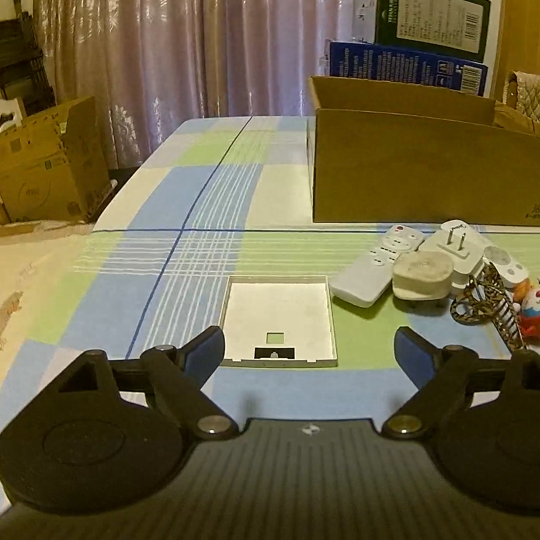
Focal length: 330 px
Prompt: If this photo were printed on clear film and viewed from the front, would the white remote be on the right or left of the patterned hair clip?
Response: left

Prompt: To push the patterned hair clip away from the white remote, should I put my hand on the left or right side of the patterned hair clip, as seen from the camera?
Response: left

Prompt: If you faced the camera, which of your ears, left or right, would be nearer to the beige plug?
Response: left

